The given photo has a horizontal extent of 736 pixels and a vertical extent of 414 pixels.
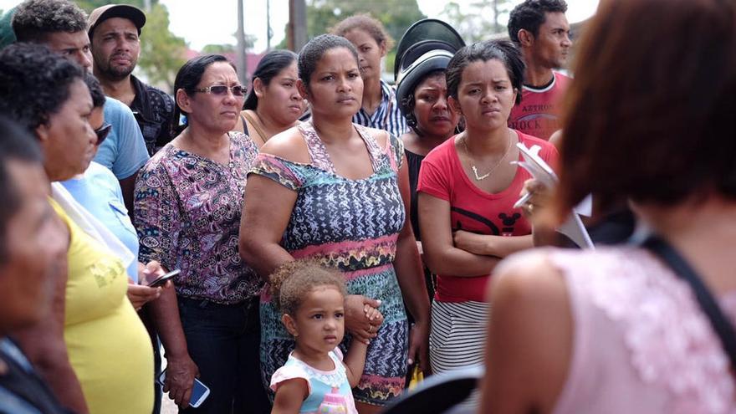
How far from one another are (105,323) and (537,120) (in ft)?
10.4

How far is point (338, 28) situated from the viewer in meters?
6.55

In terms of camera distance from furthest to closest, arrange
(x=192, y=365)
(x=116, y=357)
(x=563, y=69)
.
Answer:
(x=563, y=69) → (x=192, y=365) → (x=116, y=357)

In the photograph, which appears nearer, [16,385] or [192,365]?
[16,385]

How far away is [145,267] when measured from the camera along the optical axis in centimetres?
360

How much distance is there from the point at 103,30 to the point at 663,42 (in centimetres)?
424

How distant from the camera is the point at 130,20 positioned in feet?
16.8

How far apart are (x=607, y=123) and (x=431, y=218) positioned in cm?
260

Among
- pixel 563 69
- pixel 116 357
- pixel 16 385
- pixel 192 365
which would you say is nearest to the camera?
pixel 16 385

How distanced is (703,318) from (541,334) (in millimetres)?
249

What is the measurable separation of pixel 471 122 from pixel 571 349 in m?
2.83

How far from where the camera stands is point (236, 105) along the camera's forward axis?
4.24 meters

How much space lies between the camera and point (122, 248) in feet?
10.2

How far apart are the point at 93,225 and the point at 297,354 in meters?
1.08

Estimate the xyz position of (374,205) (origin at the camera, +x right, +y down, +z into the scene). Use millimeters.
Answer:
(27, -7, 3791)

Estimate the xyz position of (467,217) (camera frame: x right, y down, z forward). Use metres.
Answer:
(0.45, 0.05, 3.97)

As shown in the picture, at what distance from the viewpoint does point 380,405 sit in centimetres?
379

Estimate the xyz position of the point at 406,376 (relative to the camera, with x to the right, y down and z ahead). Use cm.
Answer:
(18, 80, 414)

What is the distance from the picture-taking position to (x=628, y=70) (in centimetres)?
138

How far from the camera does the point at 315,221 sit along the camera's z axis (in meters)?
3.71

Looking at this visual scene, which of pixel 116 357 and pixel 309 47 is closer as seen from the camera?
pixel 116 357

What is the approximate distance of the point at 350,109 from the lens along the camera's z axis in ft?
13.0

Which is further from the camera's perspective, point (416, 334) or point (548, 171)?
point (416, 334)
